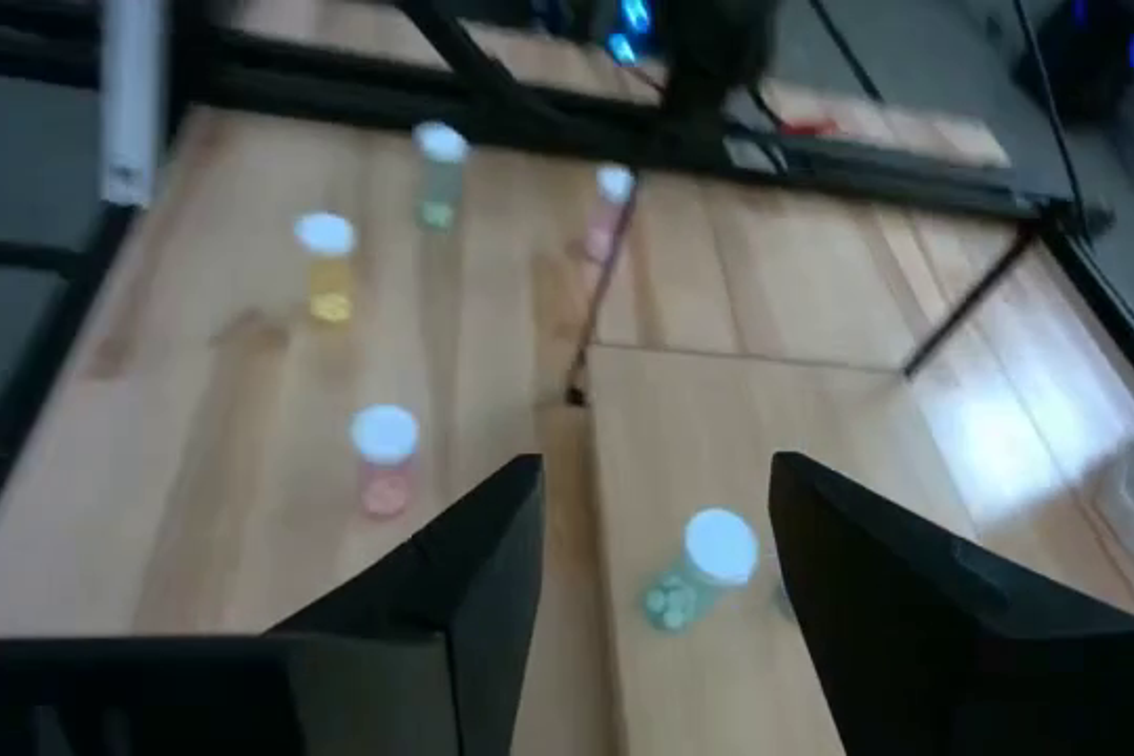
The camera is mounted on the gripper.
The white cap @ (719, 534) stays put while the small yellowish bottle @ (326, 234) is moved to it. Is that move closer to the camera or farther from the camera? -> Closer.
Hey, the place where the white cap @ (719, 534) is: how would the pink bottle @ (383, 429) have to move to get there, in the camera's left/right, up/down and forward/back? -> Right: 5.1 in / down: 1.3 in / back: 1.8 in.
Hey, can you tell me if the pink bottle @ (383, 429) is narrower than 0.4 in? -> Nope.
The small yellowish bottle @ (326, 234) stays where it is. Does the white cap @ (719, 534) need to be moved left or right to reach it? -> Left.
To be placed on the small yellowish bottle @ (326, 234), does the white cap @ (719, 534) have to go down or up in the frame? -> Up.
